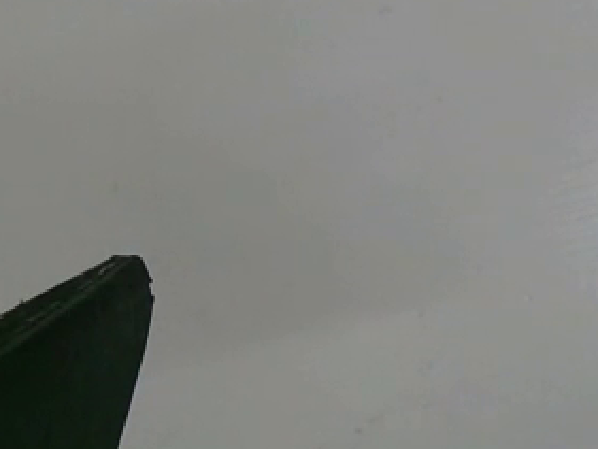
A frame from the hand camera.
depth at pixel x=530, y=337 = 0.344m
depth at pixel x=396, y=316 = 0.363m
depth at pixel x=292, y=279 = 0.380m
